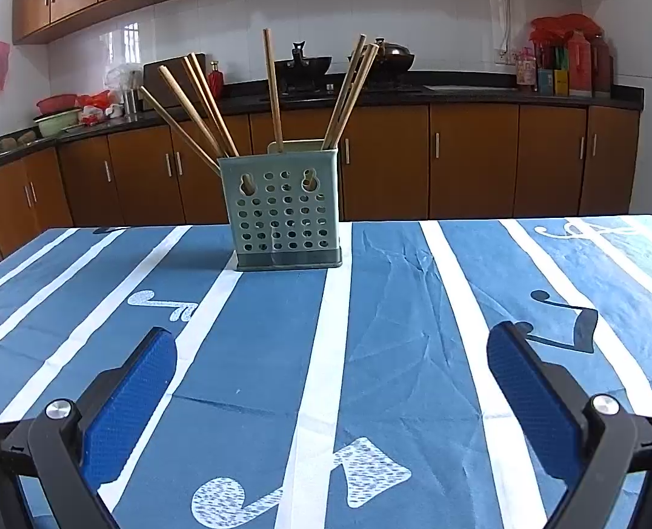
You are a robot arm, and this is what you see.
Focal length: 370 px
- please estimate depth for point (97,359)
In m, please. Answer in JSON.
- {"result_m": 0.30}
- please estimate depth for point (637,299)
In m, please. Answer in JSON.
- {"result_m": 0.31}
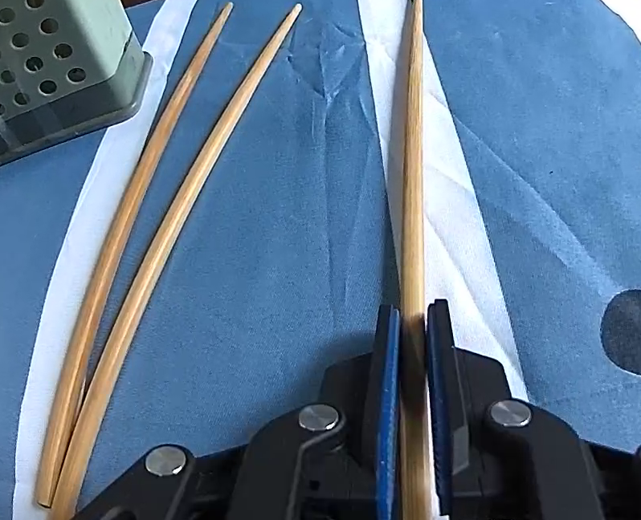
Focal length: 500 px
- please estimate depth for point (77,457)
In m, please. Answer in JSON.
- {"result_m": 0.13}
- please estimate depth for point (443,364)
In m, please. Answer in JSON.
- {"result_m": 0.09}
